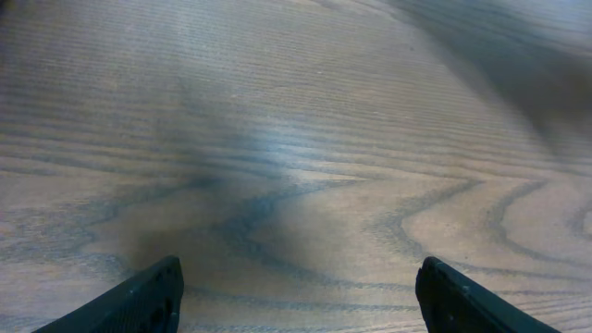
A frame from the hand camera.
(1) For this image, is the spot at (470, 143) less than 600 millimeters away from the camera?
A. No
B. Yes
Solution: B.
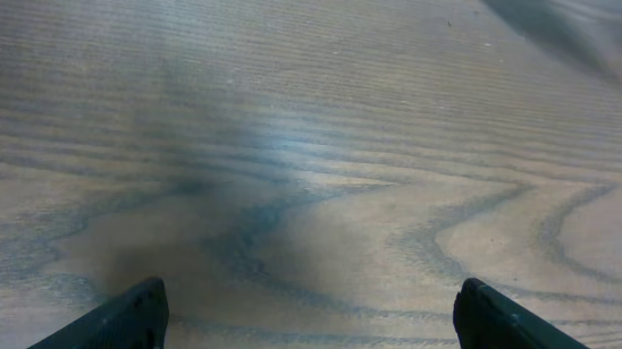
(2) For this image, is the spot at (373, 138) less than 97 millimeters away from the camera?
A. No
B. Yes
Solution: A.
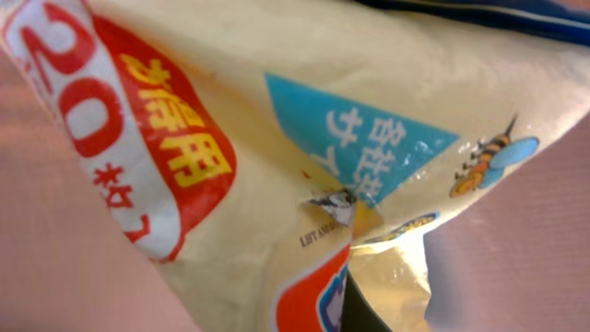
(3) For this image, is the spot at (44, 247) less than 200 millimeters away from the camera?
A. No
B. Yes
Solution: B.
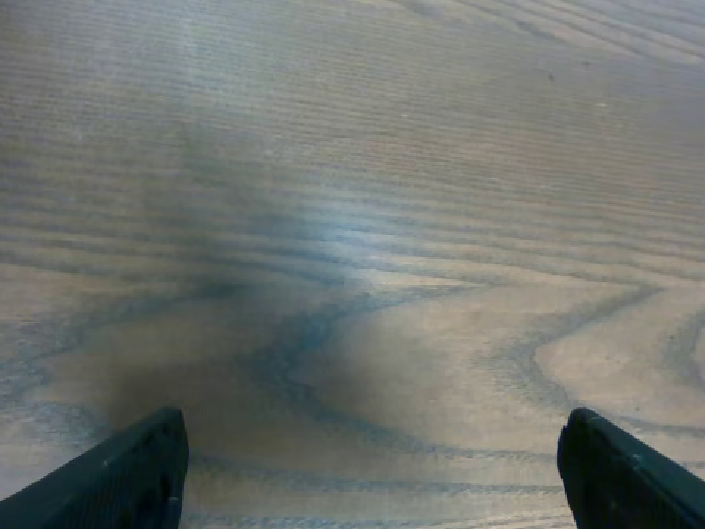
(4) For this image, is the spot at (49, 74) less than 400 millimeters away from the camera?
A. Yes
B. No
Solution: A.
